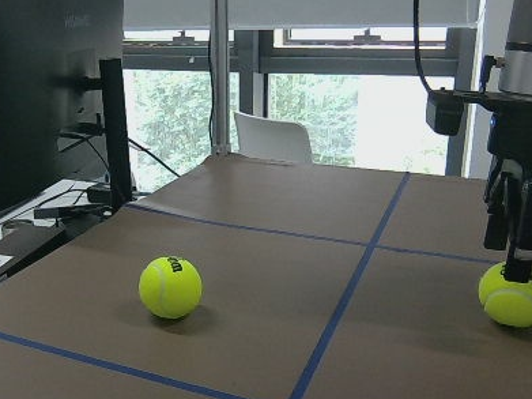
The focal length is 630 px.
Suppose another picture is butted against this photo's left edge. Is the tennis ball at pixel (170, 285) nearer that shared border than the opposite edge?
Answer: yes
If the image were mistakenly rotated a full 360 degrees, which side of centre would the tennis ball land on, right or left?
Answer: left
